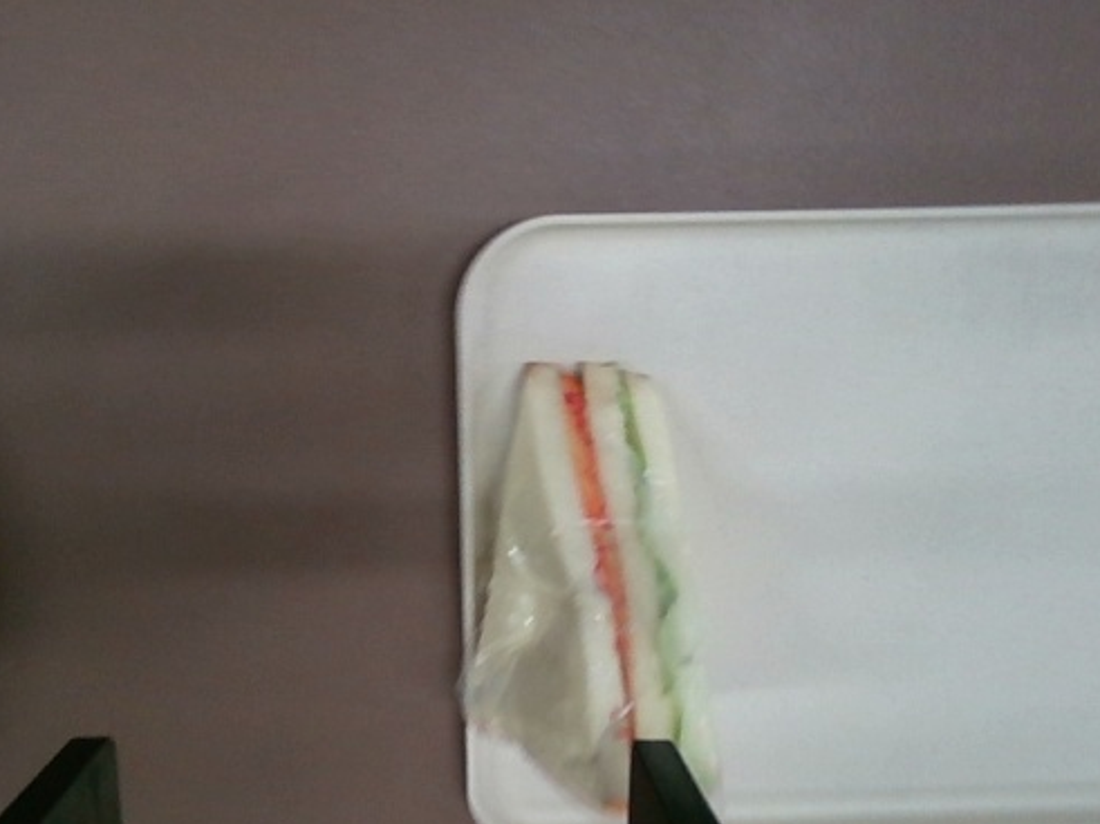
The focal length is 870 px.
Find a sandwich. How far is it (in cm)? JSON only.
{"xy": [581, 672], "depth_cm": 27.0}
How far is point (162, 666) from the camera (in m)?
0.356
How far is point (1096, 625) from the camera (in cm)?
35.4
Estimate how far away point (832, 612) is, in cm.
35.1
